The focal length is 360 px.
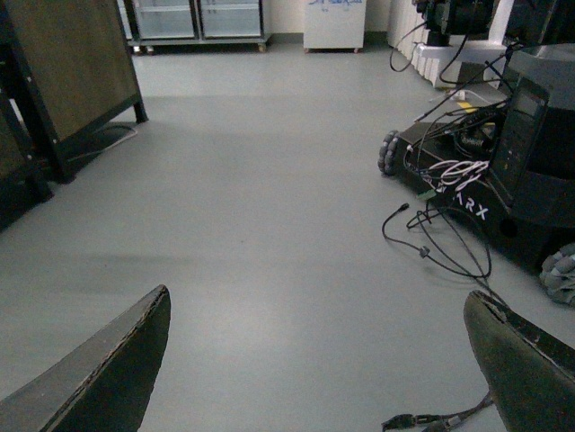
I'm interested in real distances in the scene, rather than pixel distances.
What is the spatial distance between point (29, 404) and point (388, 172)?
1253mm

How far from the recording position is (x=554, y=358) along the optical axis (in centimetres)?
7.1

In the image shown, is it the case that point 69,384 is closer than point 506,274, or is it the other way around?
point 69,384

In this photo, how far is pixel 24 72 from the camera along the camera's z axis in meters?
1.118

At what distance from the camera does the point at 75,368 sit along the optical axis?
6.8cm

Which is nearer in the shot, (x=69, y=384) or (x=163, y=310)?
(x=69, y=384)

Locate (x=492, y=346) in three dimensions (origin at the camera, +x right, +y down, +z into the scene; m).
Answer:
(0.050, 0.031, 0.087)

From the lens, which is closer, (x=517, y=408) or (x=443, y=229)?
(x=517, y=408)

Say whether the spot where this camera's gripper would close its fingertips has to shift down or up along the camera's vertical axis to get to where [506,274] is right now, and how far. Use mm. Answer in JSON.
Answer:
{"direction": "down", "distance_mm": 103}

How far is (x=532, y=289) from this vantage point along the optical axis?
0.789m

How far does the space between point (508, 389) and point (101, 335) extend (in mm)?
93

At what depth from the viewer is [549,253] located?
752 mm

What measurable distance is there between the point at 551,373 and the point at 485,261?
910 millimetres

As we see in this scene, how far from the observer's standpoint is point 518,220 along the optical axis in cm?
78.0

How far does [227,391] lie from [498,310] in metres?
0.619

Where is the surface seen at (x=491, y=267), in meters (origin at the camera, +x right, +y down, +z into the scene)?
(0.491, 0.114, 0.854)

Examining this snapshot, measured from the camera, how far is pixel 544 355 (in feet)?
0.237

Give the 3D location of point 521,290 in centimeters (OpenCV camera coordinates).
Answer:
(52.0, 15.5, 78.9)

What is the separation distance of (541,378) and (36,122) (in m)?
1.485

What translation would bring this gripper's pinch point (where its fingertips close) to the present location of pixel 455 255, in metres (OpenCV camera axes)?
(0.417, 0.065, 0.800)

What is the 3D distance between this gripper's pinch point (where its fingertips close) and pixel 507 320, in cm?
4.7

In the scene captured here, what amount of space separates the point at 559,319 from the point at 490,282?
0.462 feet

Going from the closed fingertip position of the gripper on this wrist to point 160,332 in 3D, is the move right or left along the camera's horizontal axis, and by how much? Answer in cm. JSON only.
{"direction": "left", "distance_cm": 4.1}

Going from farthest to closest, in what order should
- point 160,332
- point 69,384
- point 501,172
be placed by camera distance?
point 501,172, point 160,332, point 69,384

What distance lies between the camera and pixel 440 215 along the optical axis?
1.045m

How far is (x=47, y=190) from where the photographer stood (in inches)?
47.95

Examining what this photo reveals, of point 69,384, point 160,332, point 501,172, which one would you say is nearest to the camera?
point 69,384
